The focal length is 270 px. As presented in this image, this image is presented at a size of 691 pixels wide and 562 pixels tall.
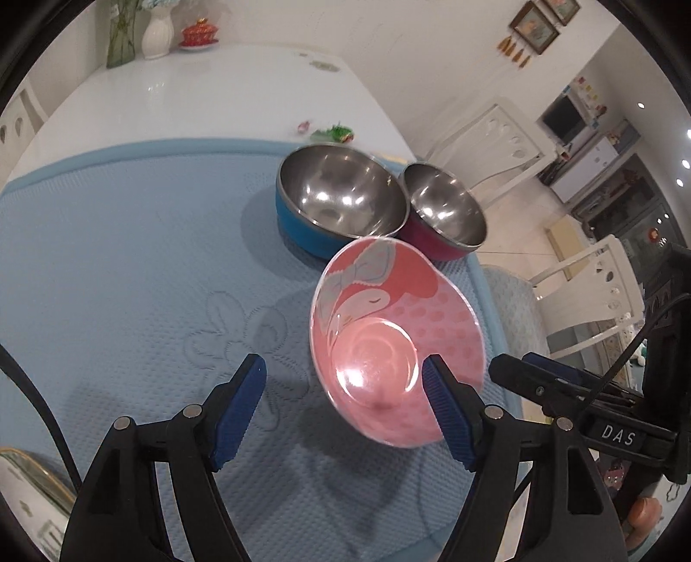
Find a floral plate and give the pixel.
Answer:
[26, 480]

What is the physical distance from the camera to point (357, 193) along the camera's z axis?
24.9cm

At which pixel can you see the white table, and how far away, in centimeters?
(215, 87), 32.9 centimeters

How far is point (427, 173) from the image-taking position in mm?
276

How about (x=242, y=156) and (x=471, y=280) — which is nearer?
(x=242, y=156)

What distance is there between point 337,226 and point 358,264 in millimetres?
83

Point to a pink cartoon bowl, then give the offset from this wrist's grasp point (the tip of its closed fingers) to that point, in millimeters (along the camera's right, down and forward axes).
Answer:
[388, 328], offset (41, 0, 98)

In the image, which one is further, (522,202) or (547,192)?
(547,192)

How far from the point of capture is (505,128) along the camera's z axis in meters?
0.705

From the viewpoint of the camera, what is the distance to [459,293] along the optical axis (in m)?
0.196

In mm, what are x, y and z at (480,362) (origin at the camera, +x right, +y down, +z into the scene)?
(105, 56, 178)

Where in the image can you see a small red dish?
(199, 34)

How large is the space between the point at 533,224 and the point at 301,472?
10.186 feet

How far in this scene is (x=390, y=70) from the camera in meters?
0.669

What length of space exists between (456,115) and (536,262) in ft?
5.682

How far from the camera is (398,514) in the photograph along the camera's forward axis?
16.1cm

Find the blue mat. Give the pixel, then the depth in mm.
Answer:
[129,259], 173 mm

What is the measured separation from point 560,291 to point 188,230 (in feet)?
3.773

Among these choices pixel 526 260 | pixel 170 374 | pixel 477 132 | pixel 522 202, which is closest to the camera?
pixel 170 374

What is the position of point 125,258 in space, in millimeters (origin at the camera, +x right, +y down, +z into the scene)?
(-187, -26, 172)

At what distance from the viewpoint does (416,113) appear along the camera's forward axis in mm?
865

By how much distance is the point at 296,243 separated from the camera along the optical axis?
217 millimetres
